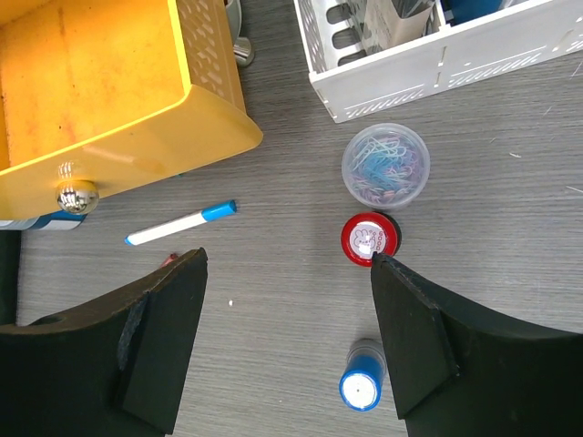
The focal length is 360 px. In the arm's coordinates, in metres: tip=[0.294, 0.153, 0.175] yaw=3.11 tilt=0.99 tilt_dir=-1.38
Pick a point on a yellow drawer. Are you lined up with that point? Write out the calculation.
Yellow drawer: pixel (122, 97)
Spot straight below the gripper: (350, 255)
Error right in the picture ≈ -0.145 m
Error up in the picture ≈ 0.110 m
Picture right, in the arm's axes = (cos(yaw), sin(yaw)) = (cos(3.11), sin(3.11)) = (-1.000, 0.032)
Picture up, in the arm's axes = (-sin(yaw), cos(yaw)) = (-0.032, -1.000)
Move = error right × picture right + error up × picture up = -0.145 × (-1.000, 0.032) + 0.110 × (-0.032, -1.000) = (0.141, -0.115) m
Target = tip + move = (0.294, 0.153) + (0.141, -0.115) = (0.435, 0.038) m
Distance to move = √(0.141² + (-0.115)²) = 0.182 m
Lined up (within 0.02 m)? 0.182 ≥ 0.02, so no
